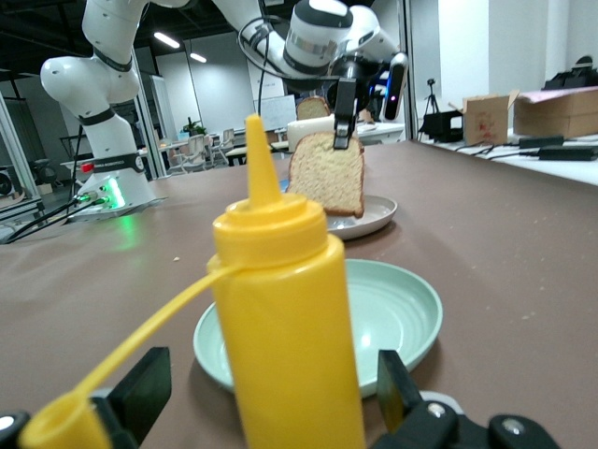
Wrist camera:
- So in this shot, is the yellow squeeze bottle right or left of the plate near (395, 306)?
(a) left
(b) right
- a
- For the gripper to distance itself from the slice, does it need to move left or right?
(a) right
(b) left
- b
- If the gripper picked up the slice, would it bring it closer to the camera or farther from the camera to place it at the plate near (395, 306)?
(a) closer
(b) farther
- a
